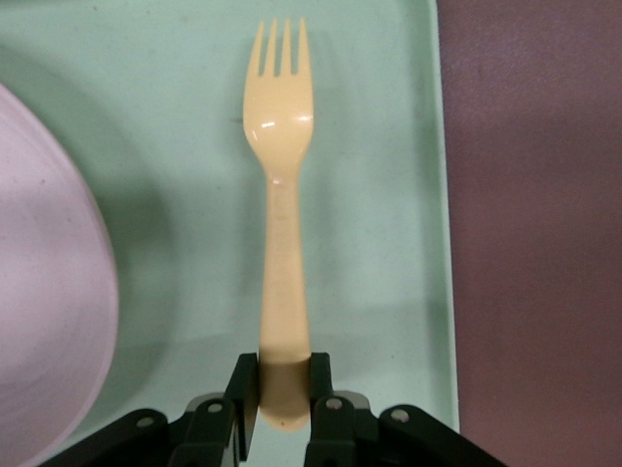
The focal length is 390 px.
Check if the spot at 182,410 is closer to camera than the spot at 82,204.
no

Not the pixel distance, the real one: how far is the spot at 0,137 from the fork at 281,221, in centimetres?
12.2 cm

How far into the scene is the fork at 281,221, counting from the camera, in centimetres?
15.2 cm

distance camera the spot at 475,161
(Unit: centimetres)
17.3 cm

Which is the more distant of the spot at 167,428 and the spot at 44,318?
the spot at 44,318

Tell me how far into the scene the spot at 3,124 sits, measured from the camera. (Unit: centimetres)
15.7 cm

